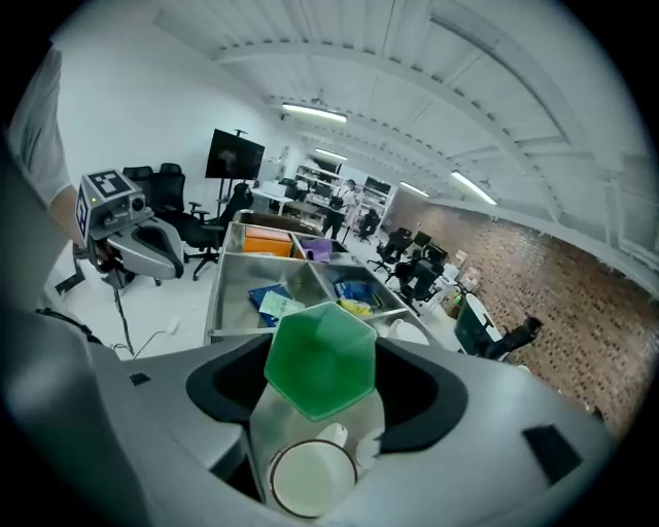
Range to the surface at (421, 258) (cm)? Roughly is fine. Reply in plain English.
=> In camera coordinates, the surface at (421, 258) has a depth of 198 cm.
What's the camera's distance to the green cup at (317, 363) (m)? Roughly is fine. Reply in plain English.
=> In camera coordinates, the green cup at (317, 363) has a depth of 0.08 m.
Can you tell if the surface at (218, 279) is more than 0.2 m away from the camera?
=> yes
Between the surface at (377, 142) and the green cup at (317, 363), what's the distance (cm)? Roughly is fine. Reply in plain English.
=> The 3D distance between the surface at (377, 142) and the green cup at (317, 363) comes to 452 cm.
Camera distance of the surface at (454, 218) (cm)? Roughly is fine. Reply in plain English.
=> The surface at (454, 218) is at a depth of 367 cm.
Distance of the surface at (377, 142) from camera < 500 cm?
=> yes
